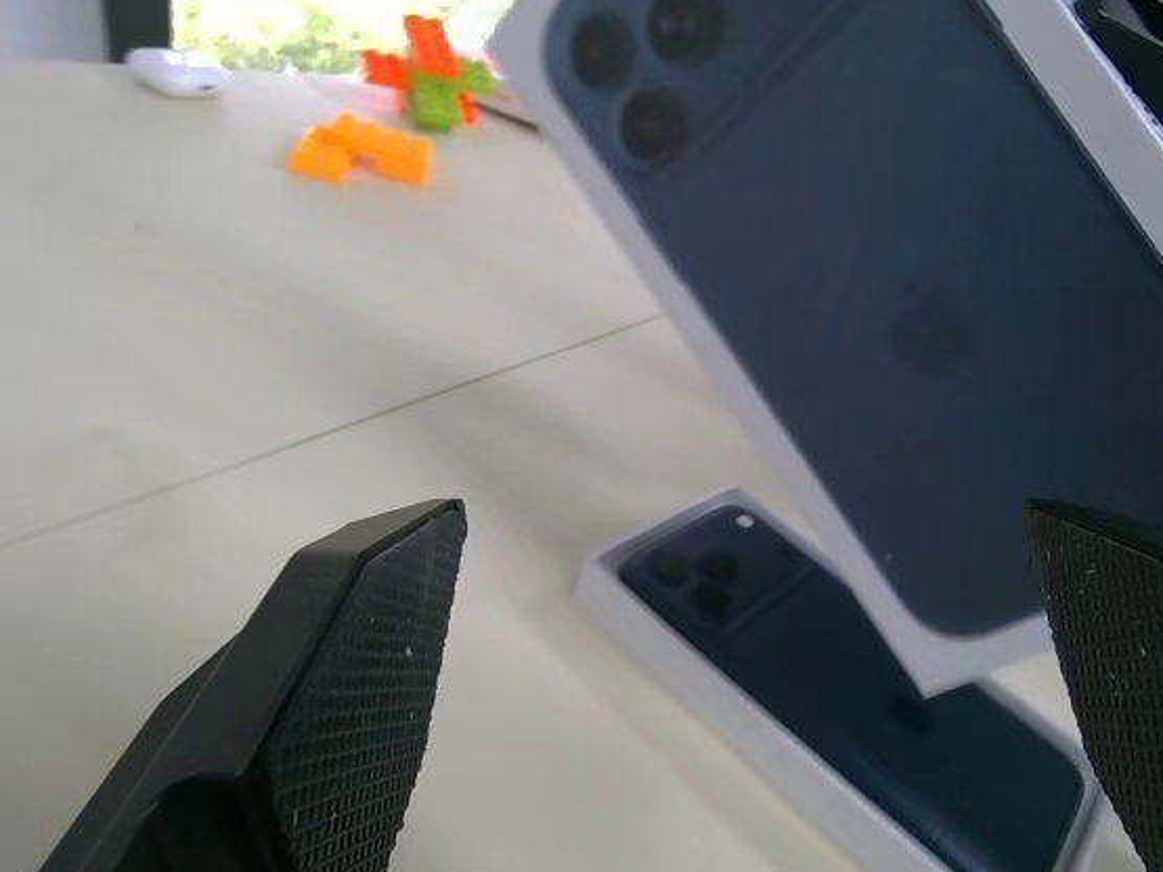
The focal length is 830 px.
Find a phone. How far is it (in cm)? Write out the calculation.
Position in the image: (960, 330)
Endpoints: (743, 367), (1072, 136)
Span in the image = √((1072 - 743)² + (367 - 136)²) = 402 px
Real span ≈ 7.4 cm
Distance = focal length × real span / span in the image = 830 × 7.4 / 402 = 15.3 cm
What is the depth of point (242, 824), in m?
0.057
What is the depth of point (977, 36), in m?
0.132
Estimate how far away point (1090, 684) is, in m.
0.087
